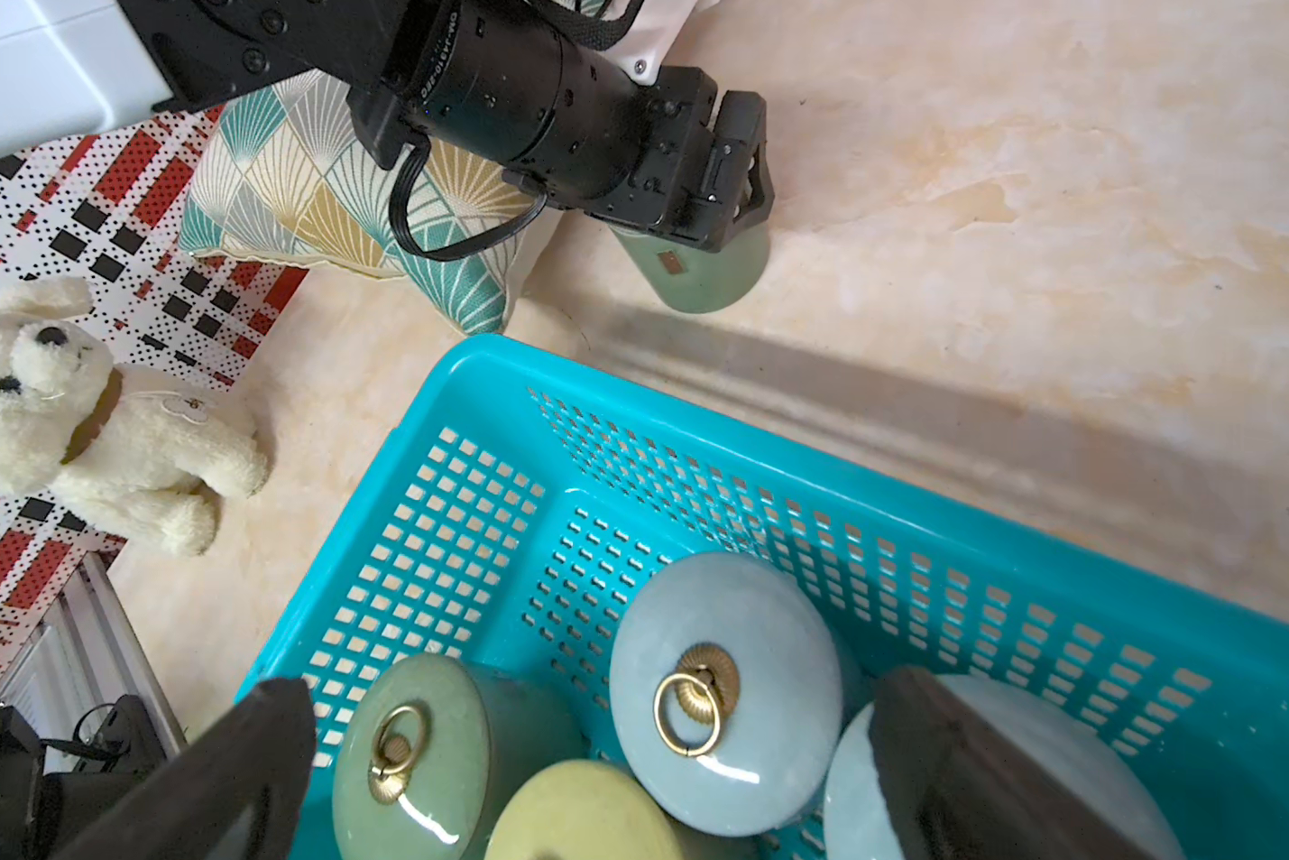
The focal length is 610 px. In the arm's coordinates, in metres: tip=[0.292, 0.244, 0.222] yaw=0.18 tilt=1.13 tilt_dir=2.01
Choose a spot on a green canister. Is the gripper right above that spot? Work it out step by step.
Green canister: at (450, 734)
Where the gripper would land: (772, 776)
Error right in the picture: about -0.124 m
Error up in the picture: about 0.015 m
Picture right, in the arm's axes = (cos(yaw), sin(yaw)) = (cos(0.18), sin(0.18)) = (0.984, 0.179)
Picture up, in the arm's axes = (-sin(yaw), cos(yaw)) = (-0.179, 0.984)
Move = error right * picture right + error up * picture up = -0.124 * (0.984, 0.179) + 0.015 * (-0.179, 0.984) = (-0.125, -0.007) m
Target = tip + move = (0.292, 0.244) + (-0.125, -0.007) = (0.167, 0.237) m
Length of the move = sqrt((-0.125)^2 + (-0.007)^2) = 0.125 m
Lined up (within 0.02 m)? 0.125 >= 0.02, so no
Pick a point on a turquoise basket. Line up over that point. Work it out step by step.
Turquoise basket: at (547, 478)
Where the gripper would land: (772, 776)
Error right in the picture: about -0.128 m
Error up in the picture: about 0.148 m
Picture right, in the arm's axes = (cos(yaw), sin(yaw)) = (cos(0.18), sin(0.18)) = (0.984, 0.179)
Picture up, in the arm's axes = (-sin(yaw), cos(yaw)) = (-0.179, 0.984)
Move = error right * picture right + error up * picture up = -0.128 * (0.984, 0.179) + 0.148 * (-0.179, 0.984) = (-0.152, 0.123) m
Target = tip + move = (0.292, 0.244) + (-0.152, 0.123) = (0.140, 0.367) m
Length of the move = sqrt((-0.152)^2 + 0.123^2) = 0.196 m
Lined up before moving (within 0.02 m)? 0.196 >= 0.02, so no
